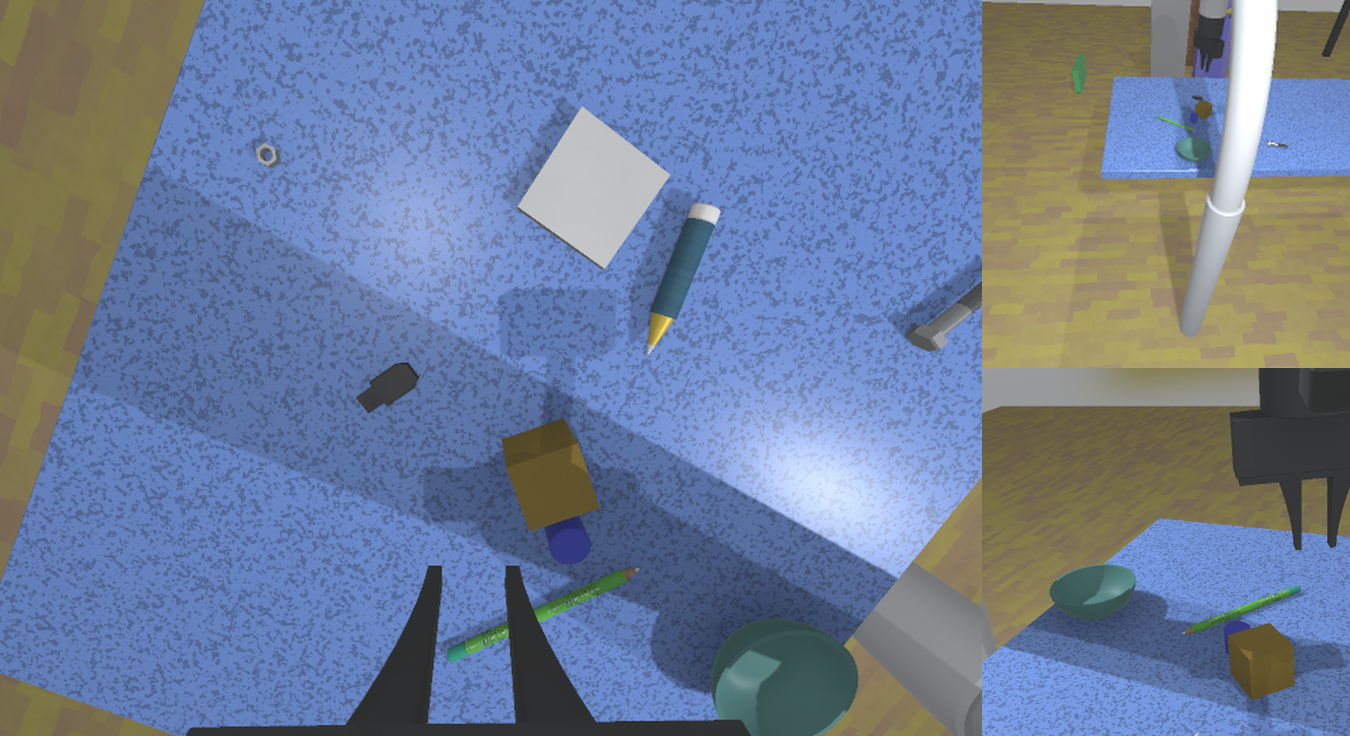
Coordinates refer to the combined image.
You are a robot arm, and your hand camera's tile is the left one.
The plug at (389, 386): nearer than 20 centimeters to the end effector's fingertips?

yes

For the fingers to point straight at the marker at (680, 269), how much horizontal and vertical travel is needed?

right: 11.2 centimeters and up: 9.9 centimeters

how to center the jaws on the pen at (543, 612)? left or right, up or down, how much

right: 4.4 centimeters and down: 12.3 centimeters

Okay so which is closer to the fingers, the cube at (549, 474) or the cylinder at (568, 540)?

the cube

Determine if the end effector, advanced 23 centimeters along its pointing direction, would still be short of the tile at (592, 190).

no

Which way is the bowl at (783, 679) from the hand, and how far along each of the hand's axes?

right: 21.7 centimeters, down: 18.5 centimeters and forward: 12.5 centimeters

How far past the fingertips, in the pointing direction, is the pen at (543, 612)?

approx. 12.3 centimeters

